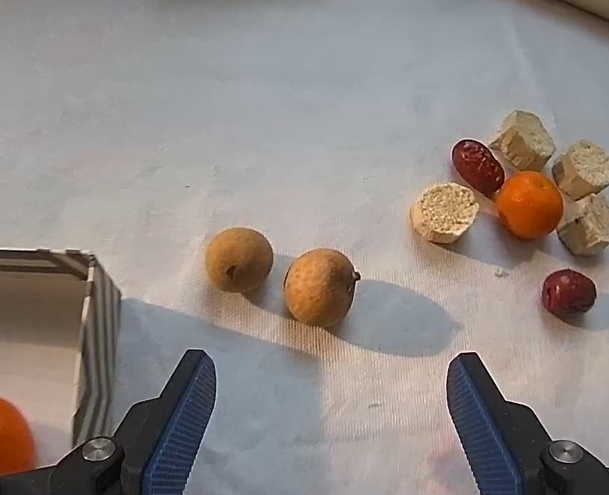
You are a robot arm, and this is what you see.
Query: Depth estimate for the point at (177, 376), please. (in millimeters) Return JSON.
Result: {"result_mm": 107}
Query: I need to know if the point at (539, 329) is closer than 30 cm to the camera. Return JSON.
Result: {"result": true}
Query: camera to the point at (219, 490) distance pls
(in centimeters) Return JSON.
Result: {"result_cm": 14.4}
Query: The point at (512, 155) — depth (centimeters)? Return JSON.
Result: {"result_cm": 21.6}
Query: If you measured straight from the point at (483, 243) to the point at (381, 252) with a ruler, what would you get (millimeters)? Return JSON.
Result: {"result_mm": 50}
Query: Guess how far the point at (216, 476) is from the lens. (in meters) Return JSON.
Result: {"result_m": 0.146}
